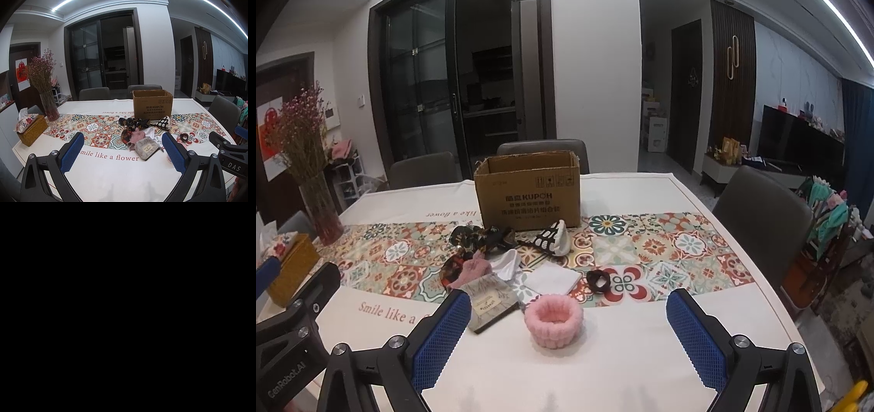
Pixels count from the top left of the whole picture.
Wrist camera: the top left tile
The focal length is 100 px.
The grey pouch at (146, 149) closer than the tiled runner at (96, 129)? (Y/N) Y
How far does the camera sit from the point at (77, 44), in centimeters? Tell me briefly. The distance between the lens and the point at (77, 44) is 153.1 centimeters.
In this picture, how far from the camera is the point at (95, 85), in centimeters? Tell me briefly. The point at (95, 85) is at a depth of 189.0 centimeters.
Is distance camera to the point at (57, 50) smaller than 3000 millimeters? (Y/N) Y
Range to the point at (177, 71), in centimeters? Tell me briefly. The z-distance from the camera to the point at (177, 71) is 331.4 centimeters.
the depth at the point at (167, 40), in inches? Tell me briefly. The range from the camera to the point at (167, 40) is 48.1 inches.
